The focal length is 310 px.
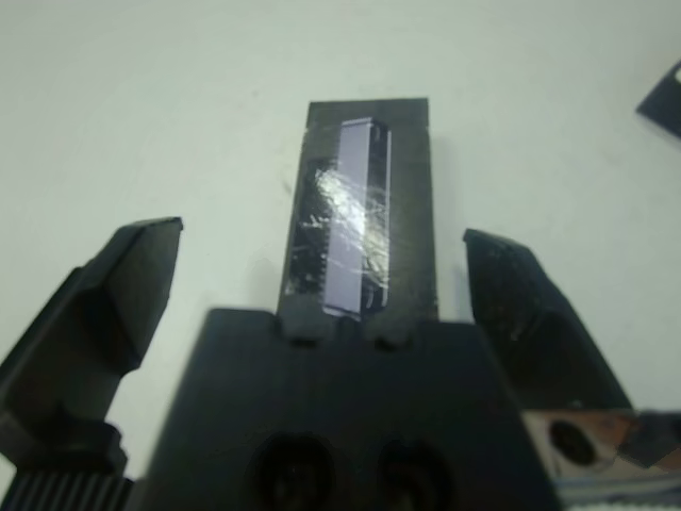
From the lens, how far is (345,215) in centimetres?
11.8

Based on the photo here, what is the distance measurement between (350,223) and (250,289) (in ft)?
0.181

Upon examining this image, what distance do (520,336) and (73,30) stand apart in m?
0.364

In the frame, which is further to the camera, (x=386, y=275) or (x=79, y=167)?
(x=79, y=167)

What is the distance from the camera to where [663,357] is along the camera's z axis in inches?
4.24

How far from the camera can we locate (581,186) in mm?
137

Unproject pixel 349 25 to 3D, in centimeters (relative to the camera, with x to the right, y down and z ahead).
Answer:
(1.8, -14.8, 20.0)

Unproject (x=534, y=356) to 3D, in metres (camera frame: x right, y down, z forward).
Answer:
(0.049, 0.023, 0.073)

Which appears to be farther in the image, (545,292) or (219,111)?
(219,111)

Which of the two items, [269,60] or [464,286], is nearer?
[464,286]

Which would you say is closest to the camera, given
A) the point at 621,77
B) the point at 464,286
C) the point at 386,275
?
the point at 386,275

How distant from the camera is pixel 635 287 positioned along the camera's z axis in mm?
118

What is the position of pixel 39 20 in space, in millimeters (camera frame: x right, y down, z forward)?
(-249, -209, 264)

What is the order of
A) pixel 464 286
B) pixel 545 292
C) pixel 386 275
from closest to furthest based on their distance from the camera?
pixel 545 292, pixel 386 275, pixel 464 286

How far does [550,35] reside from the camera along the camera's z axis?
0.174 metres

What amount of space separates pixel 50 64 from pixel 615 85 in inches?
14.53

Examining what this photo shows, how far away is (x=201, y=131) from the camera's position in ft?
0.598

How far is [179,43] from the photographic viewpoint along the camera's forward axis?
0.716 feet

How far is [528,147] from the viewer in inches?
5.85

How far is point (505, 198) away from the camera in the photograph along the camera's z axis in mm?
140

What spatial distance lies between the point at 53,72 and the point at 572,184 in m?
0.339

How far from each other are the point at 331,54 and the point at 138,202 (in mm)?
142

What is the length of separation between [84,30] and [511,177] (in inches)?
12.89
